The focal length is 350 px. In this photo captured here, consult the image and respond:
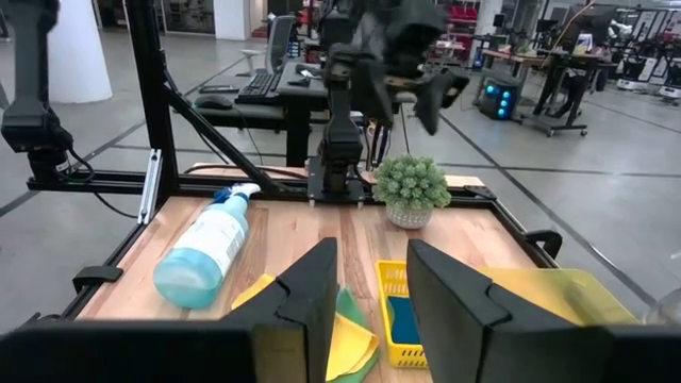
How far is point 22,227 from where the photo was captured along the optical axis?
1.997 meters

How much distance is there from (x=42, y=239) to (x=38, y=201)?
0.496 m

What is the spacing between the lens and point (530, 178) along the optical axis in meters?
3.195

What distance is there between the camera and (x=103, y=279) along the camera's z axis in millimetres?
514

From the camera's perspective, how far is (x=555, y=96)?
4663 mm

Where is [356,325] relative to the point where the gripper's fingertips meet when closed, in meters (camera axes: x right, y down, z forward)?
(0.011, 0.156, 0.351)

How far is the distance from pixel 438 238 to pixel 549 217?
233.2 centimetres

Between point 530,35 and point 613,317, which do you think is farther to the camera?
point 530,35

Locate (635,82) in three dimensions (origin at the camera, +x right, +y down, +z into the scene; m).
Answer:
(5.028, -1.887, 5.874)

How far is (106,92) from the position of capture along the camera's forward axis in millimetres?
3917

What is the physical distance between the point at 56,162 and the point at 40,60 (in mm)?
200

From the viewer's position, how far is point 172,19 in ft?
20.057

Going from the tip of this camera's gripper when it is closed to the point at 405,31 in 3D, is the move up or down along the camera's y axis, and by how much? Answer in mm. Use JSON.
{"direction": "up", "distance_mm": 201}

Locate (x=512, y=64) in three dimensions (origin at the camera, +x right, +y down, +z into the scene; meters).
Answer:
(2.559, -1.920, 5.148)

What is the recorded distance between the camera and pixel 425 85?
1.401 ft

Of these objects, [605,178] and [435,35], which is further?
[605,178]

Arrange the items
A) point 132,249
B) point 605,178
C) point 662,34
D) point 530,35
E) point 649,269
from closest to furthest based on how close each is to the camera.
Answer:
point 132,249 < point 649,269 < point 605,178 < point 530,35 < point 662,34

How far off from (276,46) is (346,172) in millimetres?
2705

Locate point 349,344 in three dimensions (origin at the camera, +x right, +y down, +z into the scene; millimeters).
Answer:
(11, 191, 439)

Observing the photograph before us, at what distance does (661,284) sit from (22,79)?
288.4cm

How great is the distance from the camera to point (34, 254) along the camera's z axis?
1.803 meters

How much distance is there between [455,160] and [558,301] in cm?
304.1

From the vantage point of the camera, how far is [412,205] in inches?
25.40

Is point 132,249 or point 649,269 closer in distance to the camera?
point 132,249

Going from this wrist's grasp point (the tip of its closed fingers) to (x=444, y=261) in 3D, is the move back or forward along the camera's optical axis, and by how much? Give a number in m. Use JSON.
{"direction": "back", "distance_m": 0.022}

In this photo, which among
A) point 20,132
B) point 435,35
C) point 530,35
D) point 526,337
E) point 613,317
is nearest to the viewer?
point 526,337

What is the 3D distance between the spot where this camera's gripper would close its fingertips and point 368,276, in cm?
48.5
